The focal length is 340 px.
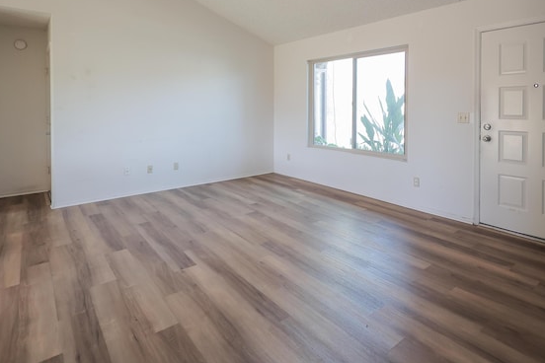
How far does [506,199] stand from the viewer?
11.2ft

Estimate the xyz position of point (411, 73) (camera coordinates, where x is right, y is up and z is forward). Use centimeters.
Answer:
(167, 130, 414)

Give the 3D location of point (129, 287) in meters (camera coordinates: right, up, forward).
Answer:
(-1.01, -0.75, 2.44)

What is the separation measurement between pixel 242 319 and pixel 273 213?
7.00 feet

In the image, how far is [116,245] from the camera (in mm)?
3205

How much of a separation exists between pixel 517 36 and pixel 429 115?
1096 millimetres

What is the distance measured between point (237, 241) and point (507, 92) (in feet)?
9.75

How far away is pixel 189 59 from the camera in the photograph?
17.6ft

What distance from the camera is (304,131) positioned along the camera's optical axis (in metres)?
5.91

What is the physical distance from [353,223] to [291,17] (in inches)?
124

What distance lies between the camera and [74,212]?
4263 millimetres

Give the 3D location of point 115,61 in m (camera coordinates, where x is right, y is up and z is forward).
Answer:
(-2.16, 1.65, 4.71)

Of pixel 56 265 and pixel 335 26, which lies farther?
pixel 335 26

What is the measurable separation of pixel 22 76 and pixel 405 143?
18.0 feet

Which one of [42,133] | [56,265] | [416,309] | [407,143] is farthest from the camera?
[42,133]

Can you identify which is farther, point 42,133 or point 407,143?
point 42,133

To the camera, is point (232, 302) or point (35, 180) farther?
point (35, 180)

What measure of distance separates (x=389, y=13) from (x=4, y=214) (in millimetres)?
5263

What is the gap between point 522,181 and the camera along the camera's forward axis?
130 inches

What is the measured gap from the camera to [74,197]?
15.1ft

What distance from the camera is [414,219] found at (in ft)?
12.8

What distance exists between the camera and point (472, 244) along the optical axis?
10.4 ft

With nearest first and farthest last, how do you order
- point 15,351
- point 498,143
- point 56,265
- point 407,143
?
point 15,351
point 56,265
point 498,143
point 407,143
